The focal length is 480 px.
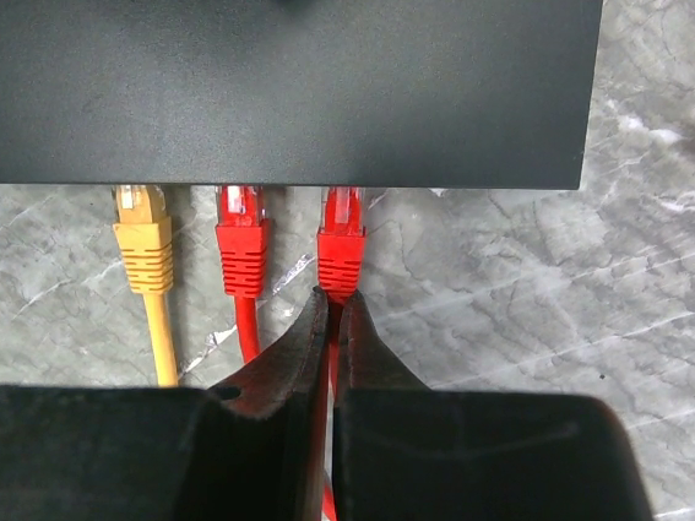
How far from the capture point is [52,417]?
34mm

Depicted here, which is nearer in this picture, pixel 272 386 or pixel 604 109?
pixel 272 386

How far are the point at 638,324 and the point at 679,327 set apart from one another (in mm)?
13

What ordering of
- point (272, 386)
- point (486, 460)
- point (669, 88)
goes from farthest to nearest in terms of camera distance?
1. point (669, 88)
2. point (272, 386)
3. point (486, 460)

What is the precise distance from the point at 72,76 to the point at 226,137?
0.125 ft

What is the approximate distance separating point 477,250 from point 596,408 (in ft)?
0.377

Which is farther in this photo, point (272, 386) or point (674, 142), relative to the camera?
point (674, 142)

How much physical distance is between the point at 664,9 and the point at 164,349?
0.175m

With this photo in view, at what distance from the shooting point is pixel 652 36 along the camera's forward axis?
126 mm

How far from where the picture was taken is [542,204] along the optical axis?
141 millimetres

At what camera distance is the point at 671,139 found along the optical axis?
0.133m

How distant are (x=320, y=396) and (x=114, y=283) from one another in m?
0.105

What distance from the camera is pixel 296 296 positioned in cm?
15.4

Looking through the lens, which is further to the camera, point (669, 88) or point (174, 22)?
point (669, 88)

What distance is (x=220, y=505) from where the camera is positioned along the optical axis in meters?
0.041

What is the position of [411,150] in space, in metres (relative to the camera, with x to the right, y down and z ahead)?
(0.015, -0.026, 0.114)

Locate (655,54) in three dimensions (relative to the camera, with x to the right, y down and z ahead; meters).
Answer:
(0.084, -0.056, 0.127)

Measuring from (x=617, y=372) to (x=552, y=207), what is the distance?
60 millimetres

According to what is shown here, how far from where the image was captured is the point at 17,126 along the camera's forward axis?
0.116m

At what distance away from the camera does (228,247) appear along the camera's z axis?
138mm

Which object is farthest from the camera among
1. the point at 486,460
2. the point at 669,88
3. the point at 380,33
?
the point at 669,88

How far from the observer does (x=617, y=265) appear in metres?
0.145

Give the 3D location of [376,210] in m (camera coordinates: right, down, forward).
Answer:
(0.009, -0.015, 0.144)
